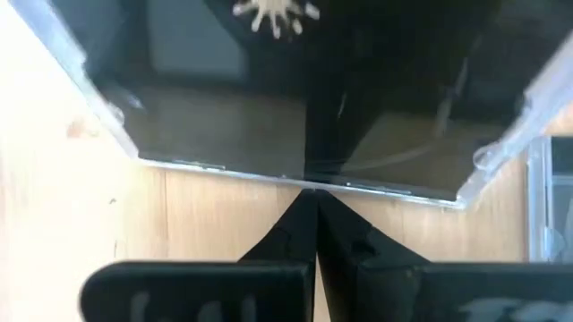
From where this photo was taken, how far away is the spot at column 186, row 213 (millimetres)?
I'd estimate 117 millimetres.
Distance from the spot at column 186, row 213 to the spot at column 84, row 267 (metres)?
approx 0.05 metres
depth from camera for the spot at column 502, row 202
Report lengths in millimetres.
Looks like 103 millimetres.
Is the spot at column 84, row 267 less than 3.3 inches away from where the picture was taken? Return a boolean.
false
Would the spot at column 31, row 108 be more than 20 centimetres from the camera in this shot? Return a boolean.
false
